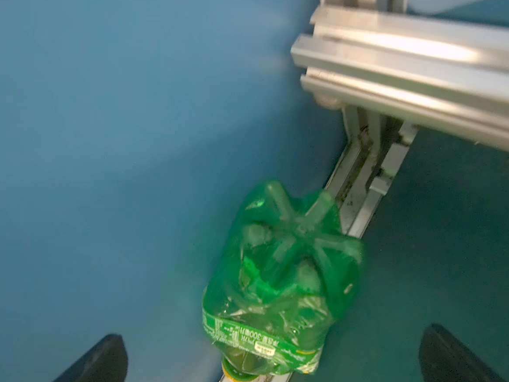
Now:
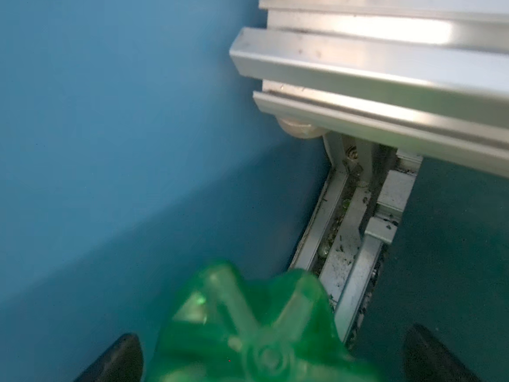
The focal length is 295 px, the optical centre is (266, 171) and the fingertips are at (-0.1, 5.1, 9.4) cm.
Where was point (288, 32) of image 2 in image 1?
[327, 40]
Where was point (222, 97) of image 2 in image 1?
[277, 76]
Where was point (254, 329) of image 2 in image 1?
[293, 215]
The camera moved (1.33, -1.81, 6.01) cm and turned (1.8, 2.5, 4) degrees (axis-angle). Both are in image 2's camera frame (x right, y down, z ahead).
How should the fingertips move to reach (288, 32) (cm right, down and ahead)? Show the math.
Same point in image 1: (327, 40)
Lens distortion: small, but non-square pixels can throw off triangulation
Depth by eye ≈ 8.6 cm
Right of the camera ≈ 0.6 cm
Down from the camera ≈ -3.8 cm
Offset = (right, down, depth) - fingertips = (0.6, -3.8, 8.6) - (-0.1, 5.1, 9.4) = (0.7, -8.9, -0.8) cm
Between the fingers? no
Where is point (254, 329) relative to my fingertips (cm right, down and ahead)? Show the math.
Same point in image 1: (293, 215)
Lens distortion: small
Corrected for the turn = (293, 215) rotated by (-1.8, -2.5, -4) degrees = (284, 223)
Parallax in y = 223 - 329 = -106 px
Pixels from centre = 223 - 171 = 52 px
Depth = (focal length × move down - pixels from centre × move ahead) / parallax = (295 × (-1.81) - 52 × 6.01) / (-106) = (-533.95 - 312.52) / (-106) = -846.47 / (-106) = 8.0 cm
Right of the camera ≈ -0.3 cm
Down from the camera ≈ 4.0 cm
Offset = (right, down, depth) - fingertips = (-0.3, 4.0, 8.0) - (-0.1, 5.1, 9.4) = (-0.2, -1.1, -1.4) cm
Between the fingers? maybe
